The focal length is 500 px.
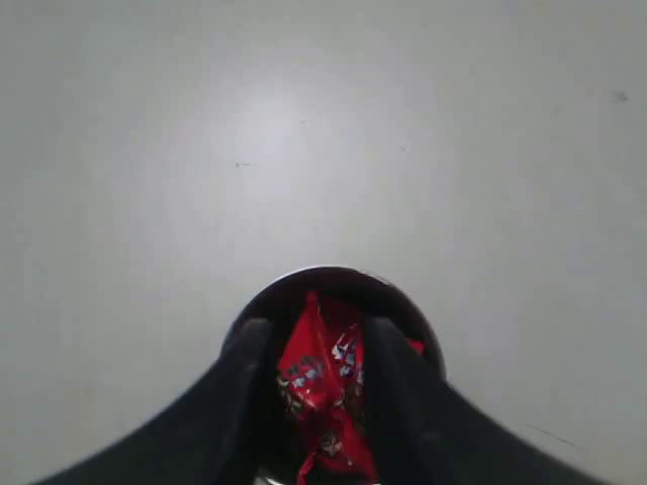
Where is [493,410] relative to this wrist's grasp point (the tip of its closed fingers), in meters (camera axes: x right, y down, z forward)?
(0.072, 0.047, 0.088)

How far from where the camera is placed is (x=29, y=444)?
0.217 m

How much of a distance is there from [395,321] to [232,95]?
7.13 inches

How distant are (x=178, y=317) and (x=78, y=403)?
0.055 meters

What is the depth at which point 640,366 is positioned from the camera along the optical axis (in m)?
0.212

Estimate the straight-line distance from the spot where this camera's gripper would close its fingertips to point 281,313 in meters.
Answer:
0.045

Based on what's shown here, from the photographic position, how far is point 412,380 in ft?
0.286

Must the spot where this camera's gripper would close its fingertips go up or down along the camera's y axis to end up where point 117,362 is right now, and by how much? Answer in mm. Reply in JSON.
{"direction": "down", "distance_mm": 32}

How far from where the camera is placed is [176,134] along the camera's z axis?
279mm

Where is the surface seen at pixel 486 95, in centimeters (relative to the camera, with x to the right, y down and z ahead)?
(9.0, -6.9, 27.4)

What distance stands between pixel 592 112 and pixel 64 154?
0.941 feet

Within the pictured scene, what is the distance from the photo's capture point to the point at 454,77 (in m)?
0.281

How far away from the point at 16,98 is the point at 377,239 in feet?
0.758

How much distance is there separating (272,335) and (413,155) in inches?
6.91

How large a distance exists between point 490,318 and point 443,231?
46 mm

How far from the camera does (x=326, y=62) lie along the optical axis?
29.3 cm

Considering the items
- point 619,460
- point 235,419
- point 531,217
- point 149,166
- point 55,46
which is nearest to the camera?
point 235,419

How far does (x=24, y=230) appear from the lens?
0.261 meters

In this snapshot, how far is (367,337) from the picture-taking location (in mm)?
109

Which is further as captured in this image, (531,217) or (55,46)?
(55,46)

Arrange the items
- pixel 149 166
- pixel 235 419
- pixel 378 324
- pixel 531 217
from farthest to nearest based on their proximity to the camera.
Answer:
pixel 149 166
pixel 531 217
pixel 378 324
pixel 235 419

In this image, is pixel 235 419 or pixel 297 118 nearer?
pixel 235 419

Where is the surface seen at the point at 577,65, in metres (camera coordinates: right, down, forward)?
(0.141, -0.086, 0.278)

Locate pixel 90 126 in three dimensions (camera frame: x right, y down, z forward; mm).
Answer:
(-132, -54, 285)

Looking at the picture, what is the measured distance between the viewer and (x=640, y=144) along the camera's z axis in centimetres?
25.5

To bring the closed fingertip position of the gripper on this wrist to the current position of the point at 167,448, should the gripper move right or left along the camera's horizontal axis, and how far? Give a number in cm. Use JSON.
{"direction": "left", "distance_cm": 2.0}

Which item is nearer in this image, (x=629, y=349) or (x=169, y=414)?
(x=169, y=414)
